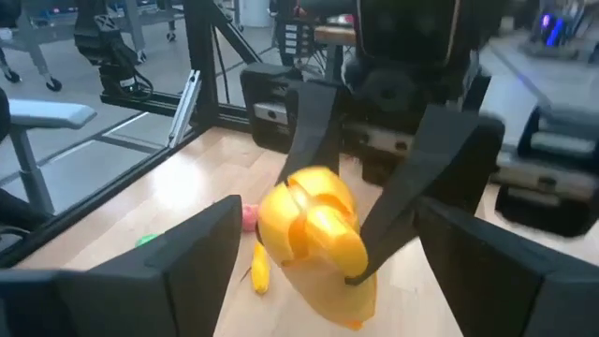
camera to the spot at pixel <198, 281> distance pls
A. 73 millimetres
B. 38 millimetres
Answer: A.
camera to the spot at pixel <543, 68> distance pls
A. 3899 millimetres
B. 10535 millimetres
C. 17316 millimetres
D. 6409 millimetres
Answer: A.
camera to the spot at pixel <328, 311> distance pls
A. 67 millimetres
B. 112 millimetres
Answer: B.
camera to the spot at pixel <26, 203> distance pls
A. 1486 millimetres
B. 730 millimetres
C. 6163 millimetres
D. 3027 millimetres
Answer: B.
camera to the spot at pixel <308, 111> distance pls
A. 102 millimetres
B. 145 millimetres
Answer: B.
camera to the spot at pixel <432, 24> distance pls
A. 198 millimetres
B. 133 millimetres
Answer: B.
